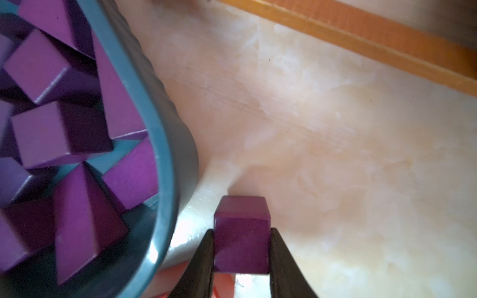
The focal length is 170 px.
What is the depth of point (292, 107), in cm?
11.6
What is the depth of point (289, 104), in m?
0.116
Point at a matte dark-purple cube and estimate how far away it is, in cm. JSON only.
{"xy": [53, 73], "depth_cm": 9.2}
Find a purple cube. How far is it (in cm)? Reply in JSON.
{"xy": [242, 229], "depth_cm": 8.5}
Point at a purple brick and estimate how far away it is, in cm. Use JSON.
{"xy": [130, 179], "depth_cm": 10.6}
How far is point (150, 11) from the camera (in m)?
0.121
